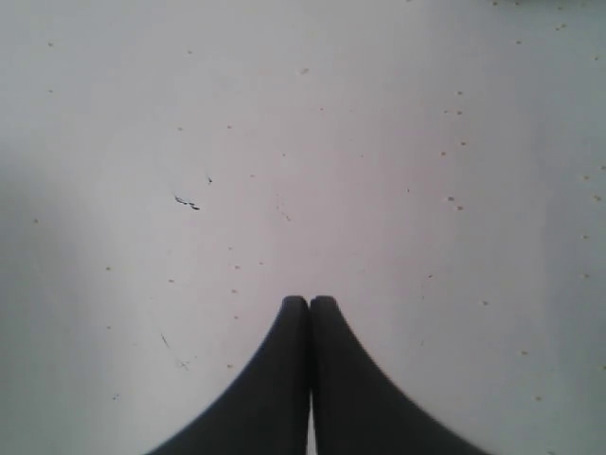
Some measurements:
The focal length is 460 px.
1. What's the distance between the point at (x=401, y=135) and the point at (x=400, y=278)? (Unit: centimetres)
Estimated: 7.5 cm.
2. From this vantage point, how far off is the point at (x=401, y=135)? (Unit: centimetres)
Roughly 24.7 cm from the viewpoint.
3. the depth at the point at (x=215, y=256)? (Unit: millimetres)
240 mm.
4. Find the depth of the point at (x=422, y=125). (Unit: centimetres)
24.7 cm.
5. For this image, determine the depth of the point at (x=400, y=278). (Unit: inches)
It's roughly 9.3 in from the lens.
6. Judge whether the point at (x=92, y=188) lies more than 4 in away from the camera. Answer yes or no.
Yes.
